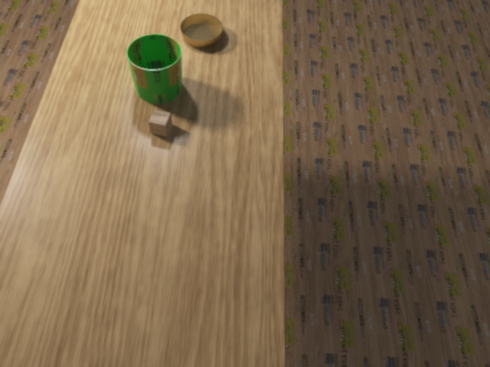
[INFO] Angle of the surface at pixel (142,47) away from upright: 1 deg
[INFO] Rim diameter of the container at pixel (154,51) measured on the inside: 12.5 centimeters
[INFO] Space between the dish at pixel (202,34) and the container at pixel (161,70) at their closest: 10.8 centimeters
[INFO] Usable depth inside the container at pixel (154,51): 11.1 centimeters
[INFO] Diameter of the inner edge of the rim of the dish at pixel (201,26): 11.5 centimeters
